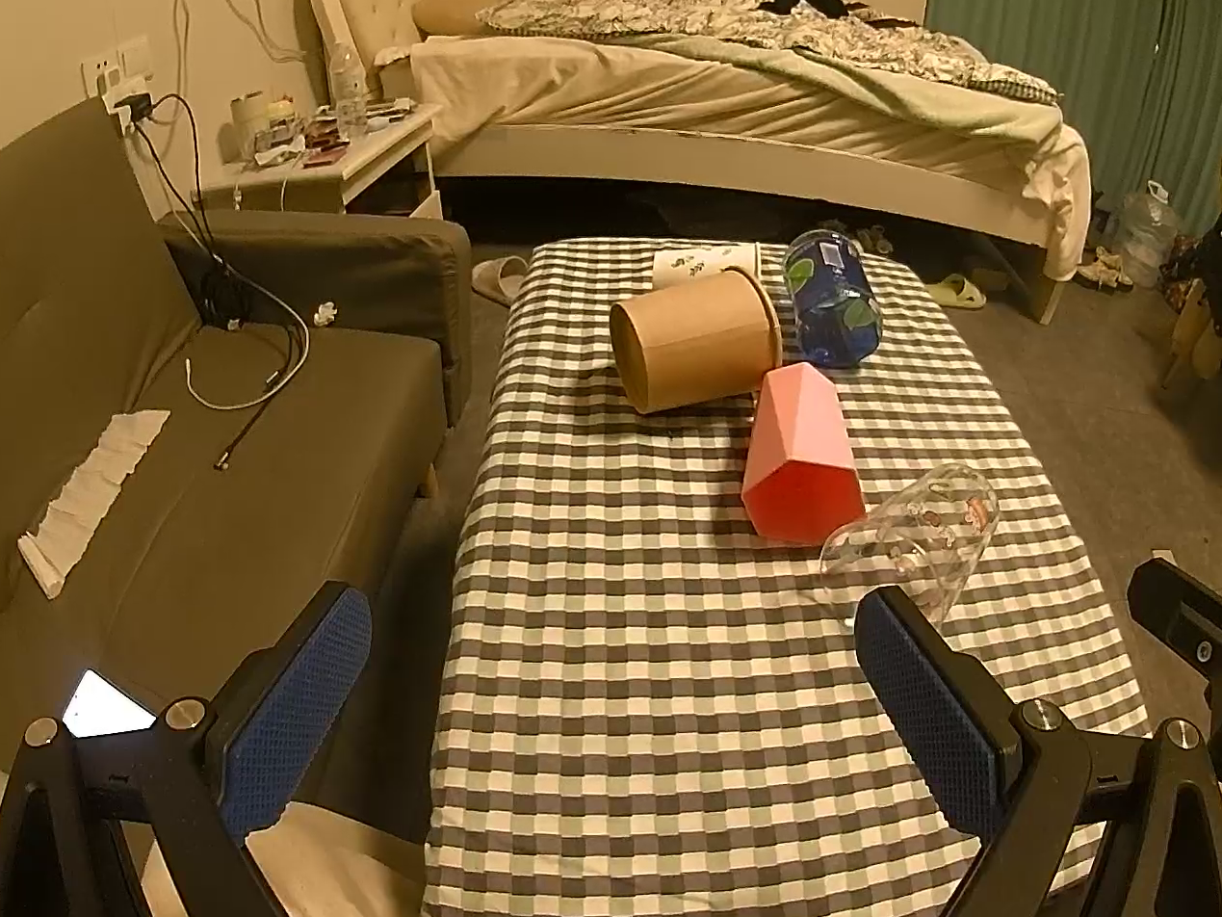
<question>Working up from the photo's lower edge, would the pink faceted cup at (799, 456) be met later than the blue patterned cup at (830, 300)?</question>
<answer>no</answer>
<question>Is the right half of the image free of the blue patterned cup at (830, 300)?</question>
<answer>no</answer>
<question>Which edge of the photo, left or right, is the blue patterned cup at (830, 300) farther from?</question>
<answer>left</answer>
